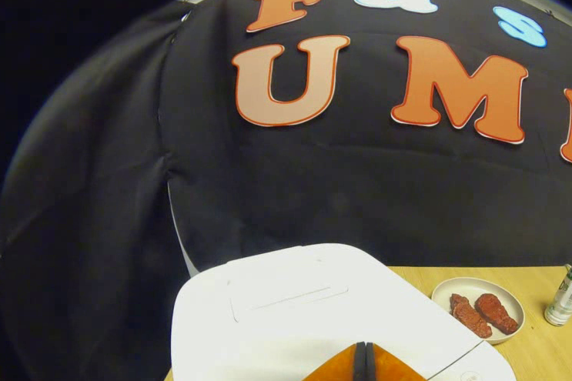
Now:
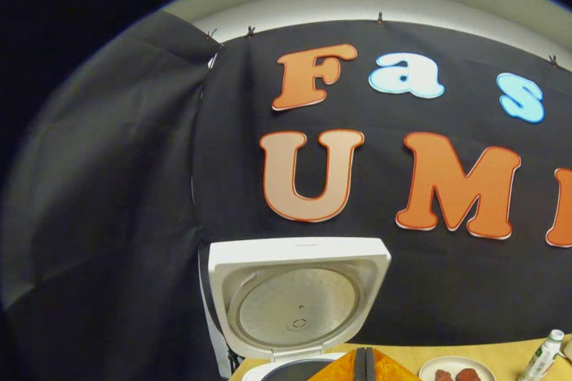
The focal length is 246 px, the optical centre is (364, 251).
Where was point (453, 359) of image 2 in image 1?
[470, 282]
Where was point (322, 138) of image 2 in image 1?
[302, 45]
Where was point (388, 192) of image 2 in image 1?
[380, 89]
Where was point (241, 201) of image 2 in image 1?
[213, 124]
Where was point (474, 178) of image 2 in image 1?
[479, 79]
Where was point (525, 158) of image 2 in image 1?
[532, 71]
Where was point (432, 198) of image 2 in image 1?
[432, 94]
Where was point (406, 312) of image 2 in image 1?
[408, 228]
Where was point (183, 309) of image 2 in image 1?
[156, 251]
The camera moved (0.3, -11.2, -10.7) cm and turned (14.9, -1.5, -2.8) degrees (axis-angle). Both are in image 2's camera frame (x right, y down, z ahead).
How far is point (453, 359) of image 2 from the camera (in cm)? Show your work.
Match in image 1: (470, 282)
Lens distortion: too large to triangulate
Estimated depth ≈ 57.8 cm
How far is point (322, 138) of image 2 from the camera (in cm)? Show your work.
Match in image 1: (302, 45)
Lens distortion: too large to triangulate
Estimated depth ≈ 63.8 cm
